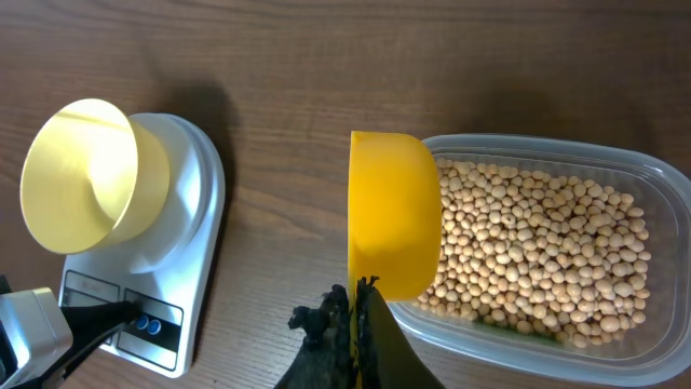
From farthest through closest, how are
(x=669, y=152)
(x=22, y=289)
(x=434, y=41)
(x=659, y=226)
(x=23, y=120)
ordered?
1. (x=23, y=120)
2. (x=22, y=289)
3. (x=434, y=41)
4. (x=669, y=152)
5. (x=659, y=226)

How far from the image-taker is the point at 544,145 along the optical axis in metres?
0.190

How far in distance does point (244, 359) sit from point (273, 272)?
0.249 ft

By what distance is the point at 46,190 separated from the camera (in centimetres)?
28.8

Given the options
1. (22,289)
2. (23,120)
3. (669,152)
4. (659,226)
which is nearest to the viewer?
(659,226)

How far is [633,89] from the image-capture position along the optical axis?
24.0 centimetres

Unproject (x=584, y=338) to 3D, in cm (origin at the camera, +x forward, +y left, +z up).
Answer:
(18.5, -12.9, -7.8)

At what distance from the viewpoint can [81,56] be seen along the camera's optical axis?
403 millimetres

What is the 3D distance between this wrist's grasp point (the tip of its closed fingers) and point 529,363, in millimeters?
135

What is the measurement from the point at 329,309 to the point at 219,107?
0.297 meters

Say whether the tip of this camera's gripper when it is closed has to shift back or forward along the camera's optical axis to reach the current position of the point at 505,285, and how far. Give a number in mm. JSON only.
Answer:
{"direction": "forward", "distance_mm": 102}

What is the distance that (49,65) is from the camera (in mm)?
417

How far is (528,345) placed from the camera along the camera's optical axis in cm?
18.4

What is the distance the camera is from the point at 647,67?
9.44 inches

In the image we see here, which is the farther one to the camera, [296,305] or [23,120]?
[23,120]

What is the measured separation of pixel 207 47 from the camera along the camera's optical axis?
1.155 ft

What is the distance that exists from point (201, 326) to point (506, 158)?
280 mm

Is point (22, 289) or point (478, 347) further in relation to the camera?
point (22, 289)

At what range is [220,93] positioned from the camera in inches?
13.35

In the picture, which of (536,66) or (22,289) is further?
(22,289)

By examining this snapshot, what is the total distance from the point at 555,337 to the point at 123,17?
1.644 feet

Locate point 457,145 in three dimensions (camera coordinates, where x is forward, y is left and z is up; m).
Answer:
(0.204, -0.067, 0.028)

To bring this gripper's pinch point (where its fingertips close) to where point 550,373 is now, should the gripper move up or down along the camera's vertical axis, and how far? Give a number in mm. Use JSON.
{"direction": "down", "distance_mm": 55}

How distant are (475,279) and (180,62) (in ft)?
1.127

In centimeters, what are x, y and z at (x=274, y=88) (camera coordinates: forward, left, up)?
(32.3, 6.2, 9.6)

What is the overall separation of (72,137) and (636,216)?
407mm

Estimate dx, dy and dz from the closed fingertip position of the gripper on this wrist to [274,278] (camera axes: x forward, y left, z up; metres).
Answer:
(0.200, 0.057, -0.037)
